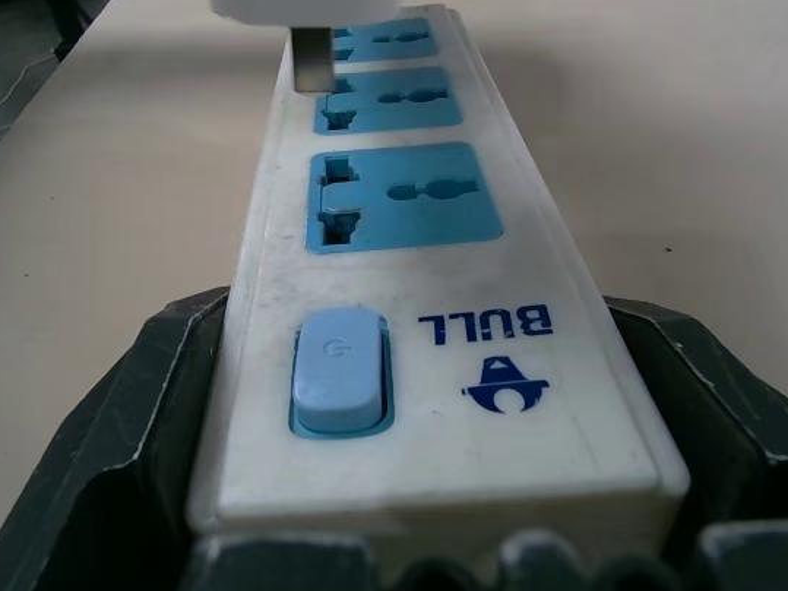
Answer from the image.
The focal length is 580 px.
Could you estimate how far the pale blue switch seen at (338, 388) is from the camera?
65 millimeters

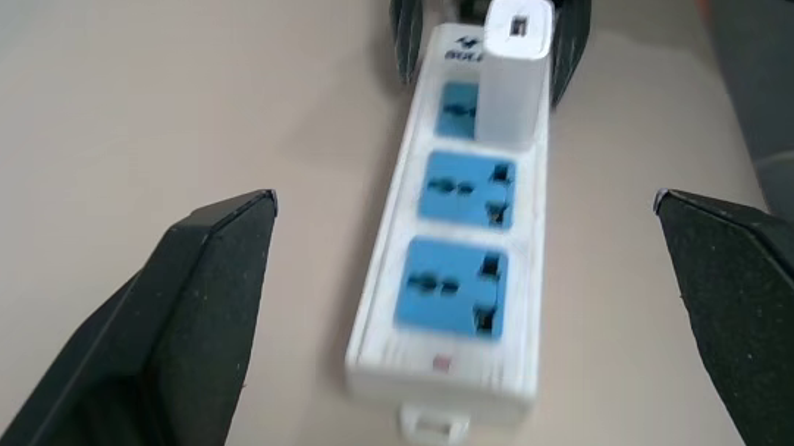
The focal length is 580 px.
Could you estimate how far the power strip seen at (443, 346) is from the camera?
175 millimeters

